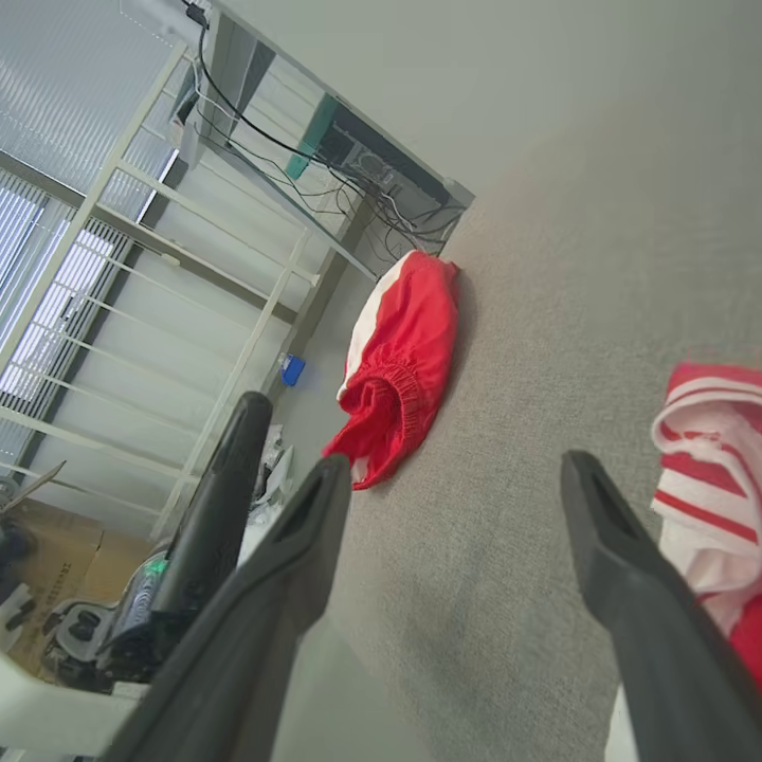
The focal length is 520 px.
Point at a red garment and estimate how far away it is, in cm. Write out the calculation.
Position in the image: (401, 347)
Edges: (368, 487), (424, 253)
Size in the image = √((424 − 368)² + (487 − 253)²) = 241 px
True size ≈ 20.4 cm
Distance from the camera = focal length × true size ÷ size in the image = 520 × 20.4 ÷ 241 = 44.0 cm
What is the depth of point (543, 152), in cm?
47.2
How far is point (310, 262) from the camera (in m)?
2.30
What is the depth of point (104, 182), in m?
1.93
